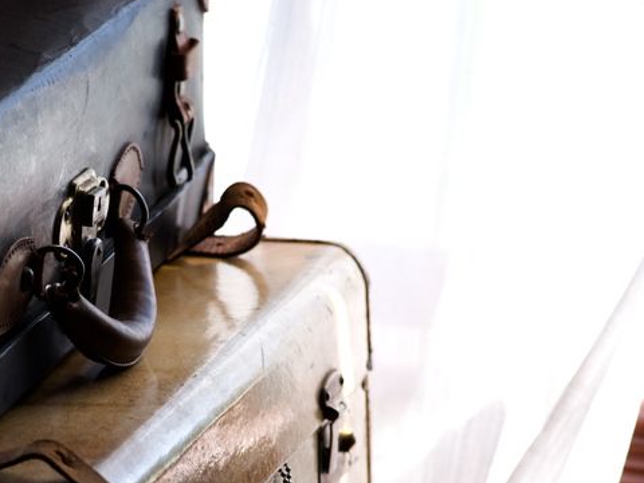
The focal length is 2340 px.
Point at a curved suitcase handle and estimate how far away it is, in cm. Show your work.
Pixel: (124, 299)
Opposite edges: (98, 361), (126, 185)
Apparent size = √((126 − 98)² + (361 − 185)²) = 178 px
Real size ≈ 10.2 cm
Distance from the camera = focal length × real size ÷ apparent size = 2340 × 10.2 ÷ 178 = 134.1 cm
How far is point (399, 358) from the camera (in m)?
1.78
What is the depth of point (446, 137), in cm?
171.6
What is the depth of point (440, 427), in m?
1.77
